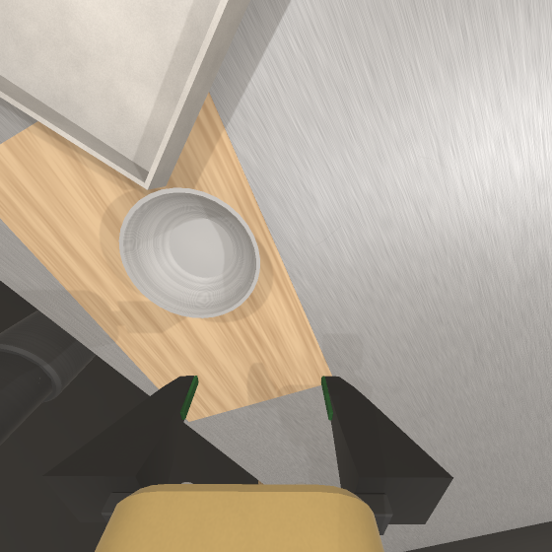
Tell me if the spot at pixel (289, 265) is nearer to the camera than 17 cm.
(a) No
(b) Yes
(a)
